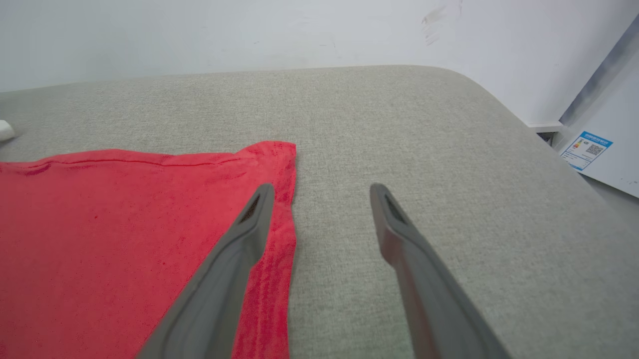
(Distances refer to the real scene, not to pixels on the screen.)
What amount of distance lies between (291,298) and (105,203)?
0.504ft

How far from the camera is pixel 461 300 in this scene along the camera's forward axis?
0.202 feet

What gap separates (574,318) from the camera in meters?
0.133

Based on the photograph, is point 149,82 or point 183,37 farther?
point 183,37

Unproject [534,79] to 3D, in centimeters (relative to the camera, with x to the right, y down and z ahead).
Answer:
(55.7, -25.3, 60.6)

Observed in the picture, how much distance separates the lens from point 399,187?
0.192m

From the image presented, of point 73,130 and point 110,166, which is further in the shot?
point 73,130

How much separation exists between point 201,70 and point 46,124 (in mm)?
331

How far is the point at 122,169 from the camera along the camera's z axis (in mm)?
195

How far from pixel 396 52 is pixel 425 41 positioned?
0.064 m

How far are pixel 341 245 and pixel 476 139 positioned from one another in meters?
0.180

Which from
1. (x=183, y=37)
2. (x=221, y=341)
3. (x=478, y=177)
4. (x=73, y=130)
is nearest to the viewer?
(x=221, y=341)

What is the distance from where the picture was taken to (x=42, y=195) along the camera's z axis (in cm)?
17.9

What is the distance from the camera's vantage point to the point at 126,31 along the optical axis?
0.464 m

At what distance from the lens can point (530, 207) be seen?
0.186m

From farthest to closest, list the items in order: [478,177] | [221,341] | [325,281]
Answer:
[478,177] → [325,281] → [221,341]

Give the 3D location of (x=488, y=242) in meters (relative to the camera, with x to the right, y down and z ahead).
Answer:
(0.116, 0.044, 0.164)

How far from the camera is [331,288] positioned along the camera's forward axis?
0.142 metres

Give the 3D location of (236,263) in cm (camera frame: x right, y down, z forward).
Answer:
(-2.4, 2.5, 7.2)

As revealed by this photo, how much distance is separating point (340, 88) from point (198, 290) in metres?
0.283

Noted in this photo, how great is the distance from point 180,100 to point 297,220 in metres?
0.221

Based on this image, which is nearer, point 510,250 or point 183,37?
point 510,250

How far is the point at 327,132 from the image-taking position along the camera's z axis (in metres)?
0.235
